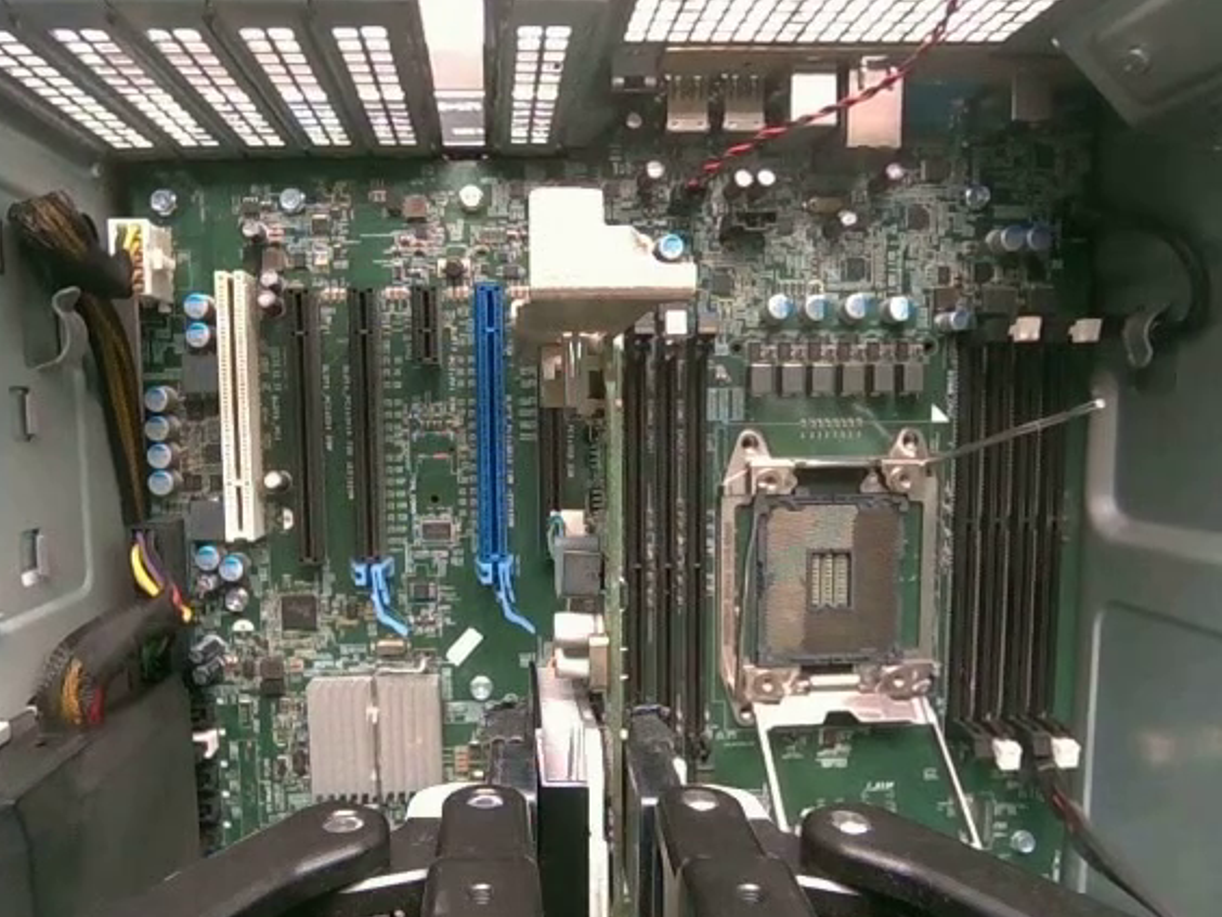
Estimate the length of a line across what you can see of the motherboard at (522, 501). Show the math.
Actual size ~ 31.7 cm
Edge pixels: (155, 510), (1076, 489)
Apparent size = sqrt((1076 - 155)**2 + (510 - 489)**2) = 921 px
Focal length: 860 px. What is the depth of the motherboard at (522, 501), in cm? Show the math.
Distance from the camera = focal length * actual size / apparent size = 860 * 31.7 / 921 = 29.6 cm
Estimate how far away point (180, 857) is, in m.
0.262
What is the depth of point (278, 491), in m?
0.282
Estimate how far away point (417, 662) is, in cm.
29.1
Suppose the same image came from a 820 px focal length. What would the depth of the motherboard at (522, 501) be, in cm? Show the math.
Distance from the camera = focal length * actual size / apparent size = 820 * 31.7 / 921 = 28.2 cm
